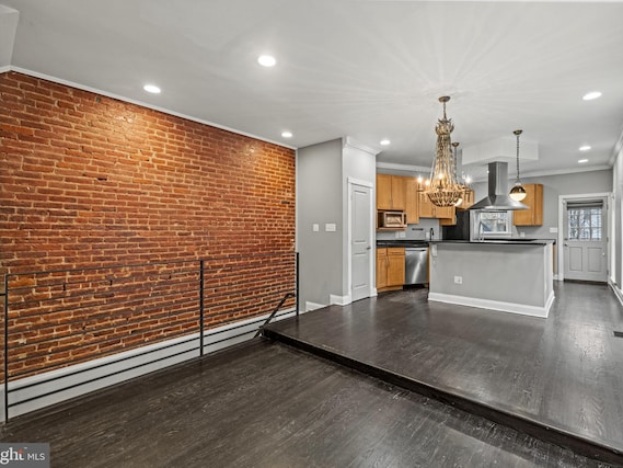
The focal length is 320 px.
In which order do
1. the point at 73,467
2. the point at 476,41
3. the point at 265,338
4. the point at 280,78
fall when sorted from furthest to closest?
1. the point at 265,338
2. the point at 280,78
3. the point at 476,41
4. the point at 73,467

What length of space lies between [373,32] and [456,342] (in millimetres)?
2958

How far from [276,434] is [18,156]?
3.21m

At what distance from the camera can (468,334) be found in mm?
3463

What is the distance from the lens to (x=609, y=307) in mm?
4635

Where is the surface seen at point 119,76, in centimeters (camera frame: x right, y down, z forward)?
(-179, -148, 306)

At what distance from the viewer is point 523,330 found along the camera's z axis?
3.56 metres

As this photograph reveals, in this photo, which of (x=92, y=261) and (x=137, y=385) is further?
(x=92, y=261)

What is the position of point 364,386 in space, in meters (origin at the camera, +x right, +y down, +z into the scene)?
(0.43, 1.24, 2.56)

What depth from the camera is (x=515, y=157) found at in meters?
5.08

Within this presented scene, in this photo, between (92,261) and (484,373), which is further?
(92,261)

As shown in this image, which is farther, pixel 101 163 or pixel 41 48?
pixel 101 163

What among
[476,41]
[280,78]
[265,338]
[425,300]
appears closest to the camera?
[476,41]

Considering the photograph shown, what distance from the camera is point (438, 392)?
2304 millimetres

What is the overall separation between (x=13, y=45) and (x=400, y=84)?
10.7 ft

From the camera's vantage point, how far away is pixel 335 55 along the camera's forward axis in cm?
263

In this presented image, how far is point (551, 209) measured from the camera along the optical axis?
23.9 feet

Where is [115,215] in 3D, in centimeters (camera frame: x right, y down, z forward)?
(-211, -20, 353)

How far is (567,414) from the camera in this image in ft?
6.36

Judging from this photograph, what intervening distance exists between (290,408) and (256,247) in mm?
2949

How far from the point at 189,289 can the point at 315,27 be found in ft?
10.8

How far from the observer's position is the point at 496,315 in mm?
4207

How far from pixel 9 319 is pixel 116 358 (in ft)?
3.35
